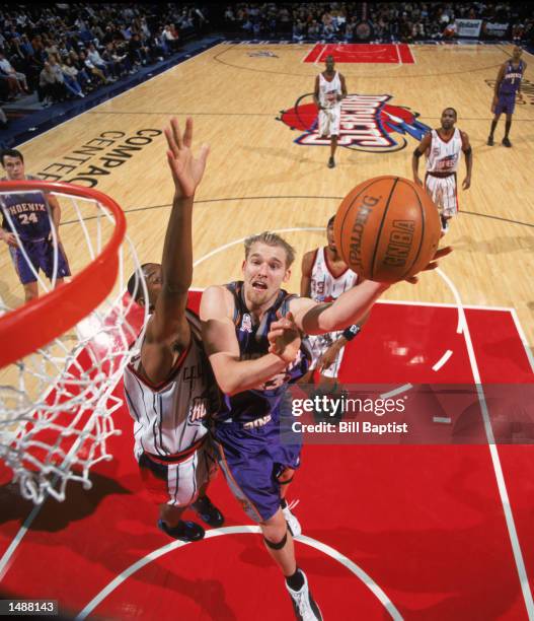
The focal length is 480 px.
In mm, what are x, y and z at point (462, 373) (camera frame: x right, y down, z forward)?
(1757, 569, 4285)

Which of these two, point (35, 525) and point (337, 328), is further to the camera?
point (35, 525)

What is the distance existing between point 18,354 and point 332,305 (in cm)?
120

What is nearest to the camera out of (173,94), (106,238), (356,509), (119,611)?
(106,238)

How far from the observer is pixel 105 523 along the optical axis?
3.15m

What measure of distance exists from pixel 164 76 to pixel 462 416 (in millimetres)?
16122

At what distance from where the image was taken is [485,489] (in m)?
3.33

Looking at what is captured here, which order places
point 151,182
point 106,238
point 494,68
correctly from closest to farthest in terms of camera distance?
point 106,238, point 151,182, point 494,68

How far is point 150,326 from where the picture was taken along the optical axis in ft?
6.56

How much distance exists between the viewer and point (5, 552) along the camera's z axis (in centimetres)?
298

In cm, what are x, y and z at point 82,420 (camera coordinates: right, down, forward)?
(-147, 88, 381)

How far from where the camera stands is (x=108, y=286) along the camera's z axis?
1654 millimetres

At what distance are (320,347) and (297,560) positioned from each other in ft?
5.17

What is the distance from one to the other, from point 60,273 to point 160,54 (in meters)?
18.0

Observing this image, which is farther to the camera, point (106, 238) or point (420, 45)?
point (420, 45)

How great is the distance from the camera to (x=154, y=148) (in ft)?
32.7

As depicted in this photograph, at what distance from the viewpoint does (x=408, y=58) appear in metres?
19.2

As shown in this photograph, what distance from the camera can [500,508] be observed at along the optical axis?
321 centimetres

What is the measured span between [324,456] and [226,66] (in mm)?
17720

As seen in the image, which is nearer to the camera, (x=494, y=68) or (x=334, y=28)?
(x=494, y=68)

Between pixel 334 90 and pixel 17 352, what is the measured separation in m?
8.43

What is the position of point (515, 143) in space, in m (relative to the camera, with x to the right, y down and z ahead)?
(5.21, -3.50, 10.01)

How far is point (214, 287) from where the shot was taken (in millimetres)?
2424
